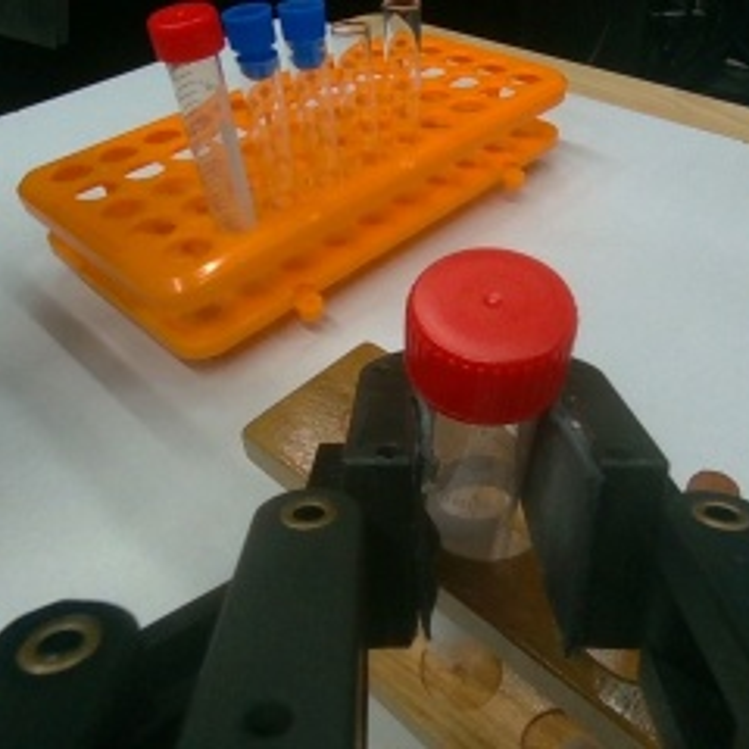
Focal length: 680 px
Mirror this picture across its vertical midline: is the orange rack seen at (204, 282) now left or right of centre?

Right.

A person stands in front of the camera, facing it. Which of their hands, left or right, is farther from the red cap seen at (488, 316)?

Right.

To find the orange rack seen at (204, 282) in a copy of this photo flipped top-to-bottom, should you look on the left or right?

Left.

